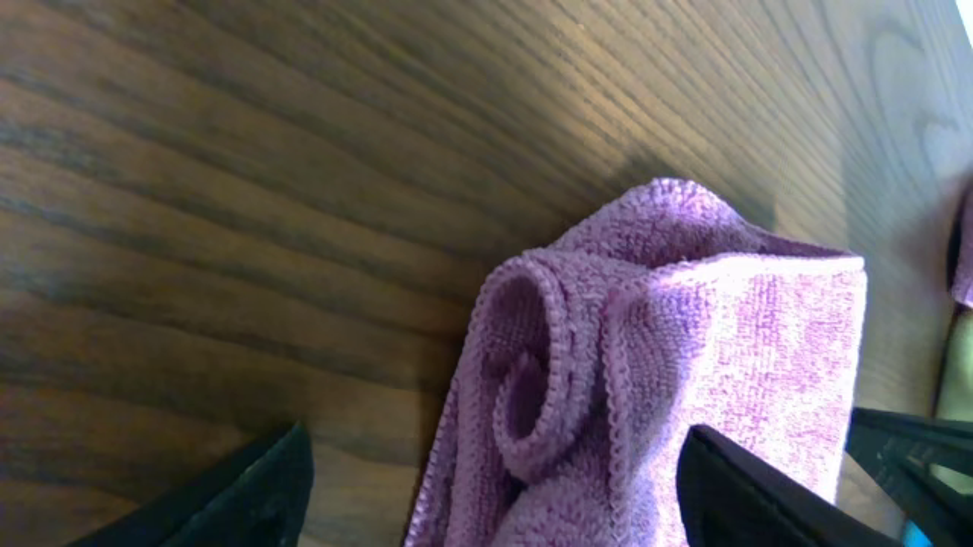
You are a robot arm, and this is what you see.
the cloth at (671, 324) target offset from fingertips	41 mm right / 14 mm up / 22 mm forward.
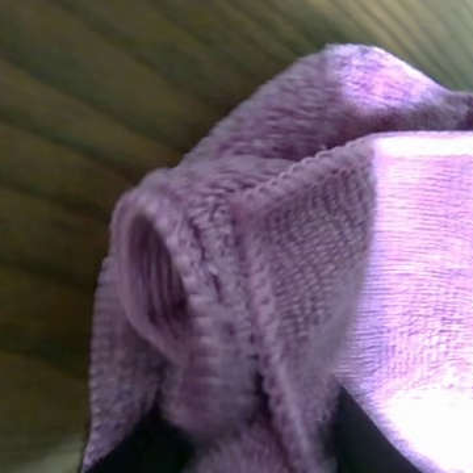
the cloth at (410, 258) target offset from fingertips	41 mm right / 20 mm up / 25 mm forward.
